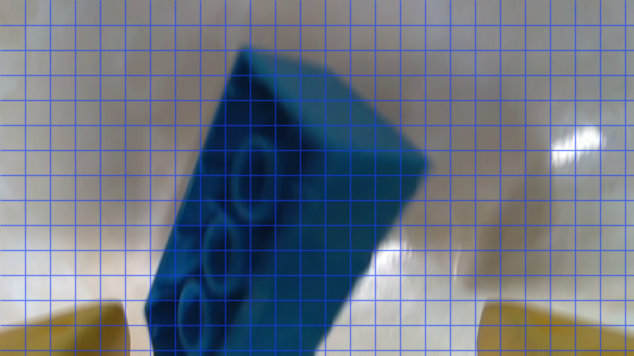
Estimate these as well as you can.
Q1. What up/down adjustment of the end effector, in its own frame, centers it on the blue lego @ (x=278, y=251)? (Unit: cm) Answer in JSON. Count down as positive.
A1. {"down_cm": -3.2}

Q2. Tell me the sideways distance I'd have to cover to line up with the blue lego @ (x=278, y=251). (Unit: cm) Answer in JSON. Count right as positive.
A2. {"right_cm": -0.4}

